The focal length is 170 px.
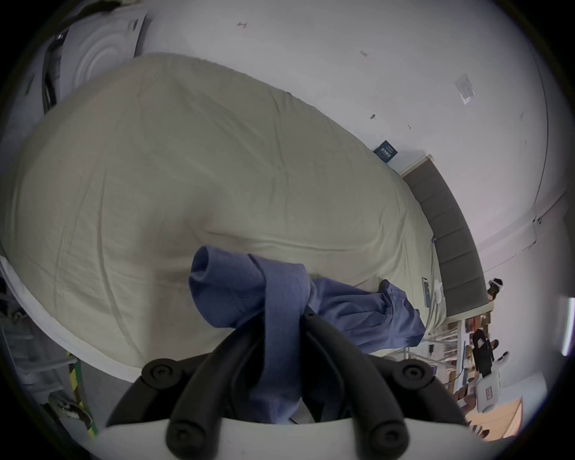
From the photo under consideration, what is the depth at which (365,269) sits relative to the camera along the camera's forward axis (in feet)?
1.309

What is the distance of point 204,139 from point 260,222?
22.6 centimetres

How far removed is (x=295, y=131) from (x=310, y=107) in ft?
1.433

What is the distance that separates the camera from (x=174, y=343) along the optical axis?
0.155 m

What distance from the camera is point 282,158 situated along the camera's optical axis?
0.409 m

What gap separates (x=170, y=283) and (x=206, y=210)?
12.8 cm

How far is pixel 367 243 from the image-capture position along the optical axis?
450 millimetres

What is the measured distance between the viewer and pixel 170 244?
8.14 inches

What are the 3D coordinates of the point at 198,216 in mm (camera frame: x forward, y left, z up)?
(244, 140, 22)

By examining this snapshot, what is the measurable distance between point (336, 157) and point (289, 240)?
44.4 cm

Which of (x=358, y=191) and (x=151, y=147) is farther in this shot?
(x=358, y=191)

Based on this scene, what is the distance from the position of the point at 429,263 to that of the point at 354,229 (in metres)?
0.703

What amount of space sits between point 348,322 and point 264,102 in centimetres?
73.7

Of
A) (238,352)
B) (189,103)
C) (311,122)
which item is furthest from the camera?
(311,122)

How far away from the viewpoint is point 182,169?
25.7 centimetres

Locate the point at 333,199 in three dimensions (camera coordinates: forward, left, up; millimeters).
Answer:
(445, -123, 84)

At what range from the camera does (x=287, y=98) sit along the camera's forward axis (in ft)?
2.226

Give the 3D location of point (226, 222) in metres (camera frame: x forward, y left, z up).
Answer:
(0.266, 0.100, 0.014)

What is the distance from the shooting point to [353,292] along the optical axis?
319 mm

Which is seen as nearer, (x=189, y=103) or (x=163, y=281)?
(x=163, y=281)

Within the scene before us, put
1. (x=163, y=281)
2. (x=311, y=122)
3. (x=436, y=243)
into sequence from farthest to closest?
(x=436, y=243) → (x=311, y=122) → (x=163, y=281)

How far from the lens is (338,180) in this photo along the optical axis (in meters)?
0.510

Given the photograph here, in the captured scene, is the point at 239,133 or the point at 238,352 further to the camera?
the point at 239,133
